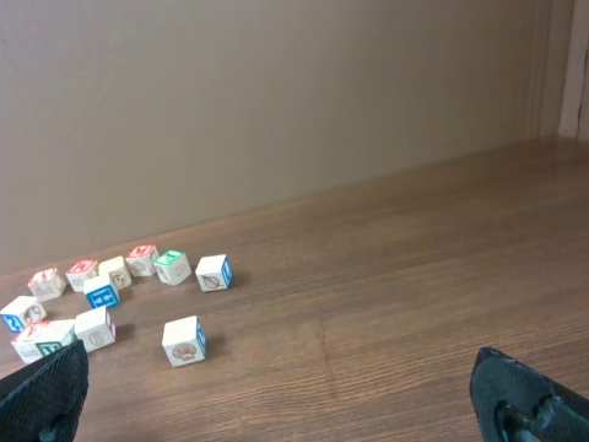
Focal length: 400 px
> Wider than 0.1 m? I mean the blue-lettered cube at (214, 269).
no
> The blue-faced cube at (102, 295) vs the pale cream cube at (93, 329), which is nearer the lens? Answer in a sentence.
Looking at the blue-faced cube at (102, 295) and the pale cream cube at (93, 329), the camera sits closer to the pale cream cube.
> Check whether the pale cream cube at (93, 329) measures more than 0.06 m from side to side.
no
